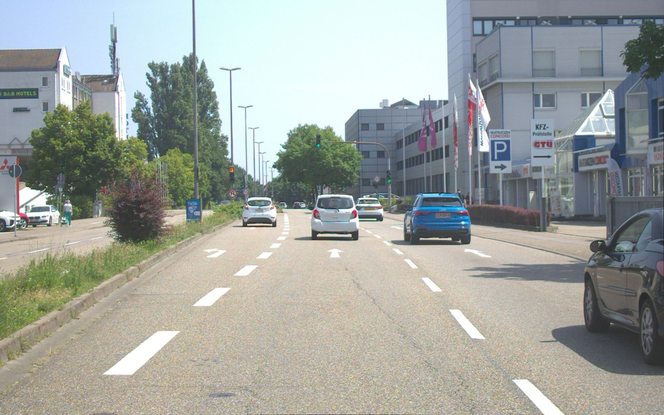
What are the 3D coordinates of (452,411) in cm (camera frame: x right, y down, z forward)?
(90, 152, 873)

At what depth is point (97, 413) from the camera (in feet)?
28.2

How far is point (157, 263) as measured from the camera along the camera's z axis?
24772 millimetres

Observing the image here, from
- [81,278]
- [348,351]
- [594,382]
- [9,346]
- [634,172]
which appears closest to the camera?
[594,382]

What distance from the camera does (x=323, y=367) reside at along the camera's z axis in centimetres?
1095

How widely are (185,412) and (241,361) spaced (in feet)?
8.90

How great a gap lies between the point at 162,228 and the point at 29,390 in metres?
18.9

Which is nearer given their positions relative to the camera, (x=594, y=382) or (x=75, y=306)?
(x=594, y=382)

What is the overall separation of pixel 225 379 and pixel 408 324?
188 inches

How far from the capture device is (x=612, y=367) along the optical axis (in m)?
10.9

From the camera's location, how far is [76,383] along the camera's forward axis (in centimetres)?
991

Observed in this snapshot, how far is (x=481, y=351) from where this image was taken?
1196 centimetres

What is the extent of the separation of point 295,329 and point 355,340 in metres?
1.26

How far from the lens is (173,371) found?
10.6m

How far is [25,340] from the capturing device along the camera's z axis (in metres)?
11.7

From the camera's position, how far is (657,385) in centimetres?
983

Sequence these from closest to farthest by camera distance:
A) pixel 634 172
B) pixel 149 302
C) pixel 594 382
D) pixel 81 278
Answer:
pixel 594 382 → pixel 81 278 → pixel 149 302 → pixel 634 172

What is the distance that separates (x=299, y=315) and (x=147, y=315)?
2.00 metres

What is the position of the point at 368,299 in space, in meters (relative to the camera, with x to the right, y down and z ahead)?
(0.58, 1.45, 17.97)

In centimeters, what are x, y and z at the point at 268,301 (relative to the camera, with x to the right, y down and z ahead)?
(-91, 146, 1769)

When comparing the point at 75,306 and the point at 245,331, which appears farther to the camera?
the point at 75,306

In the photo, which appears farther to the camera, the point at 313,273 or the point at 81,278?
the point at 313,273

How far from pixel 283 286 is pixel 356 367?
32.6ft
